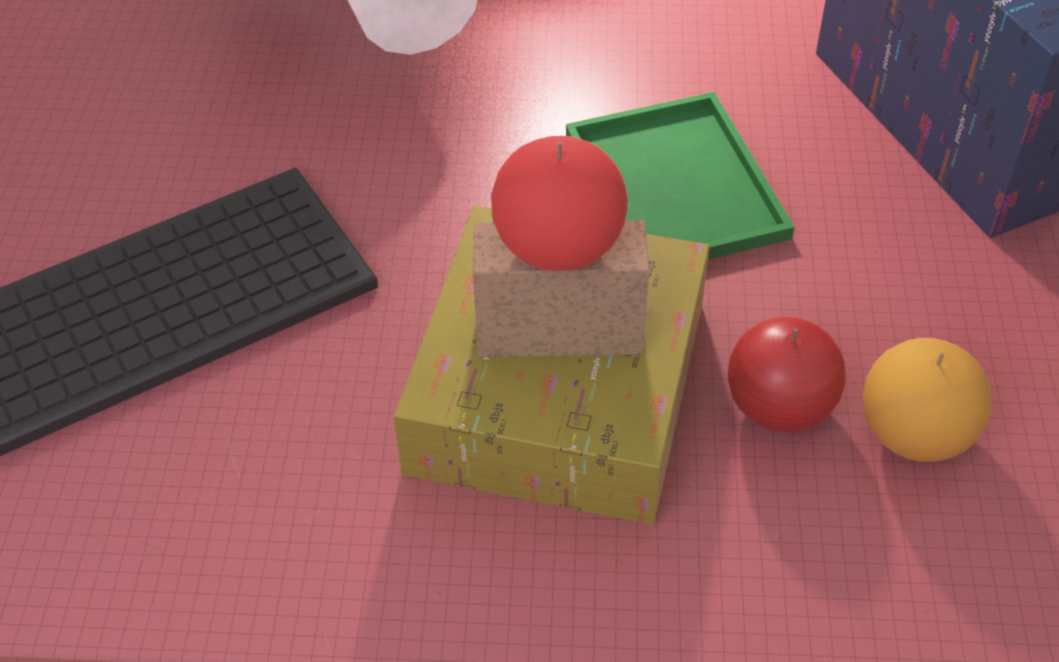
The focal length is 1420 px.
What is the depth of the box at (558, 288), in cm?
82.4
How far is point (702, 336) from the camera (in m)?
0.959
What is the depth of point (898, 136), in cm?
107.6
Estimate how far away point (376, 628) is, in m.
0.822
